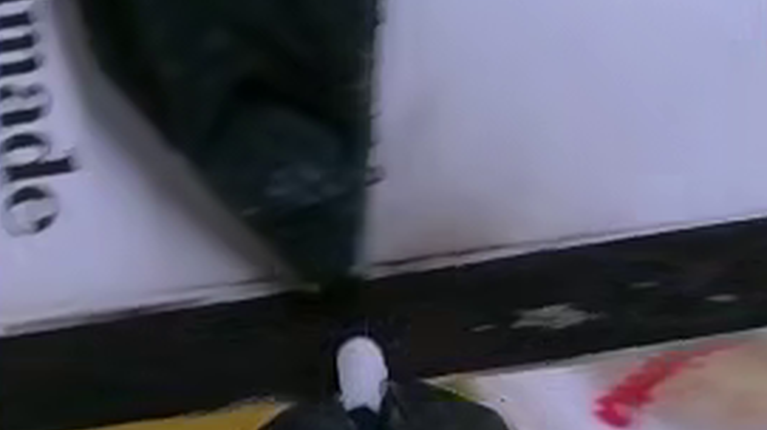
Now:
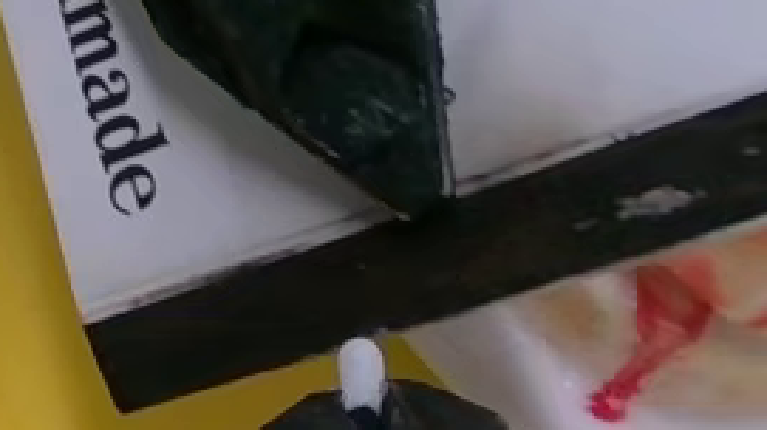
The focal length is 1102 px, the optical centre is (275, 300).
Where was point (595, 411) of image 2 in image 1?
[602, 416]
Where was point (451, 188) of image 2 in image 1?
moved
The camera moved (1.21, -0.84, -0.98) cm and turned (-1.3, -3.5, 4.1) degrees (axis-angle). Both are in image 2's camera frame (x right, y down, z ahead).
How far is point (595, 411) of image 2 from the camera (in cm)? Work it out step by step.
In image 1: (602, 416)
Lens distortion: small
Corrected for the turn = (602, 416) rotated by (1.3, 3.5, -4.1) degrees = (683, 366)
Parallax in x = 683 − 595 = 88 px
Pixels from centre = 683 − 275 = 408 px
Depth = (focal length × move right − pixels from centre × move ahead) ÷ parallax = (1102 × 1.21 − 408 × (-0.98)) ÷ 88 = (1333.42 − (-399.84)) ÷ 88 = 1733.26 ÷ 88 = 19.7 cm
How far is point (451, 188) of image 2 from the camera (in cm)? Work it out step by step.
In image 1: it moved, so can't triangulate
Depth ≈ 10.2 cm
